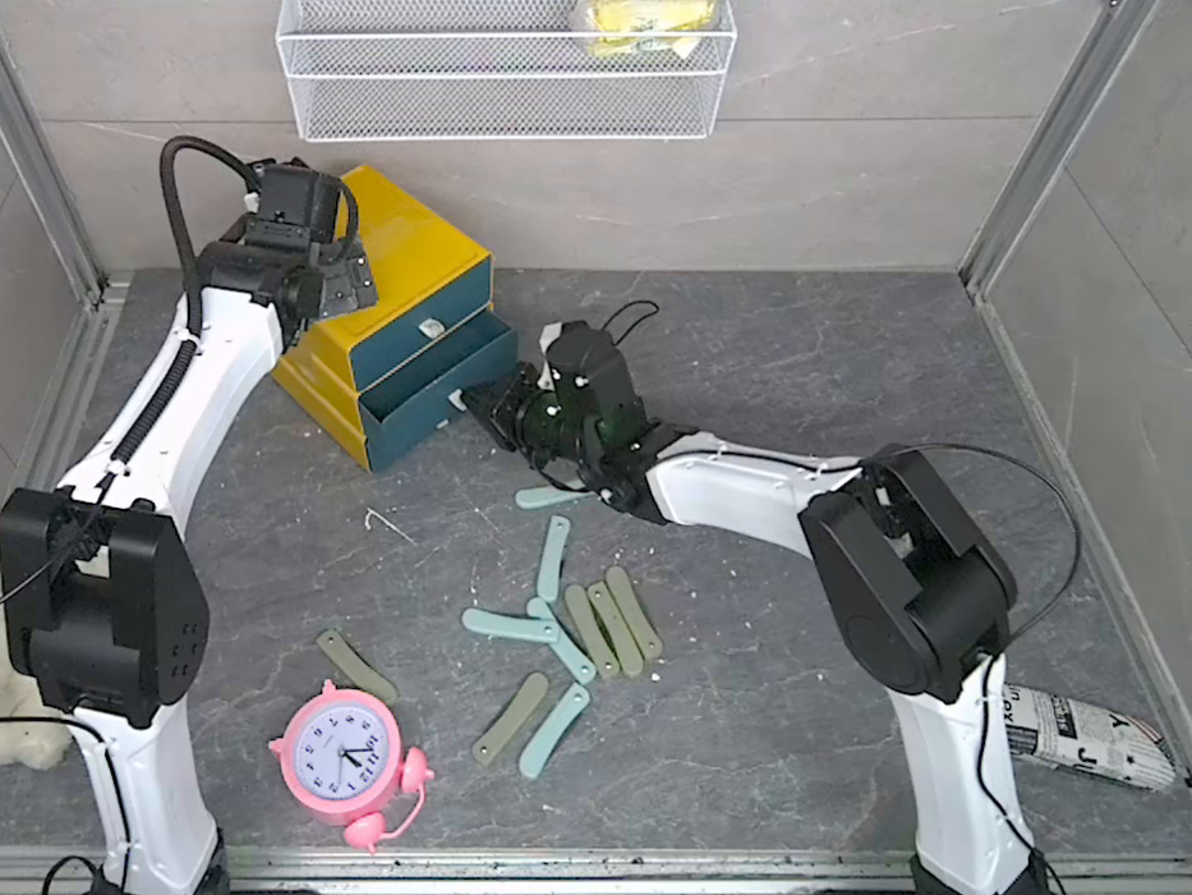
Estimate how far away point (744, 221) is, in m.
1.200
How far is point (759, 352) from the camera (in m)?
1.157
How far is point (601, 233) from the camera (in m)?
1.218
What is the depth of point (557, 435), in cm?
84.2
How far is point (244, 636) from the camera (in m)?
0.924
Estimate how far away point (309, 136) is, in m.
0.964
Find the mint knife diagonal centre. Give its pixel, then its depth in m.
(573, 661), 0.897 m
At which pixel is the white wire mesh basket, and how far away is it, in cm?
(573, 54), 91.2 cm
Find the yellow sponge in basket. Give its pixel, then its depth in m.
(621, 24), 0.865 m
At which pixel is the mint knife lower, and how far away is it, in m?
(537, 756), 0.844 m
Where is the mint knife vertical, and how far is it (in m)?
(551, 565), 0.960 m
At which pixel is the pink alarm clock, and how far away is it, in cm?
(344, 753), 82.2 cm
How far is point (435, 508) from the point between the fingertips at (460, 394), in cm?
13.6
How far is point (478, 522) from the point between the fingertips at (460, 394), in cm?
14.5
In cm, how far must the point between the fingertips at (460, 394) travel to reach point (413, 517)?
14.9
